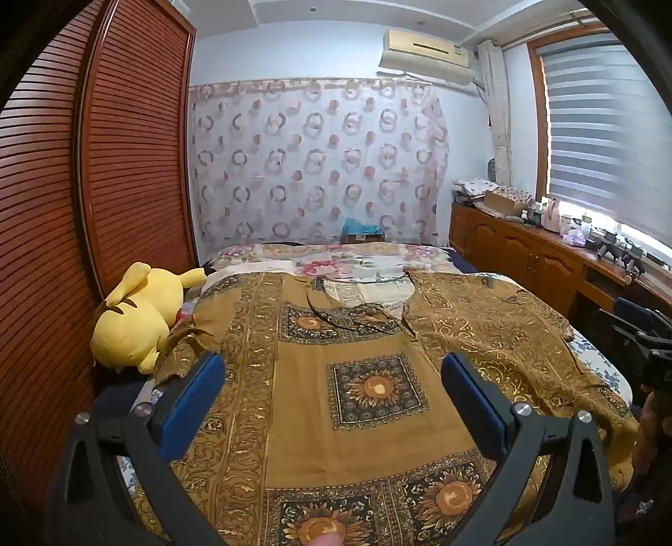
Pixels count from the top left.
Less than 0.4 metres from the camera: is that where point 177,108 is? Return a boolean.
False
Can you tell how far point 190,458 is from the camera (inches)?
6.4 inches.
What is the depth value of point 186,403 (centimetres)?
6.8 centimetres.
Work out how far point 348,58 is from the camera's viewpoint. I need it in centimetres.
159.5 centimetres.
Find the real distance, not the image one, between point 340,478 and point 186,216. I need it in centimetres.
134.1 centimetres.
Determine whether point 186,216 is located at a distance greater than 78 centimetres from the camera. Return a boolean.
True
